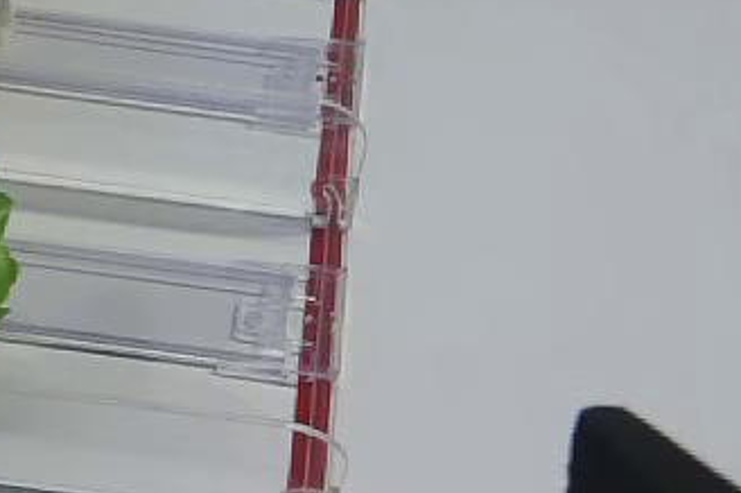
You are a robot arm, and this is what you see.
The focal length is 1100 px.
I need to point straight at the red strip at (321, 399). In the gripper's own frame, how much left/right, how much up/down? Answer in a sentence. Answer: It's 0.017 meters to the right and 0.097 meters down in the gripper's frame.
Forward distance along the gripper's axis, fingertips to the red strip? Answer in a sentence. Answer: Ignoring sideways offset, the red strip is ahead of the fingertips along the approach axis by 0.177 meters.
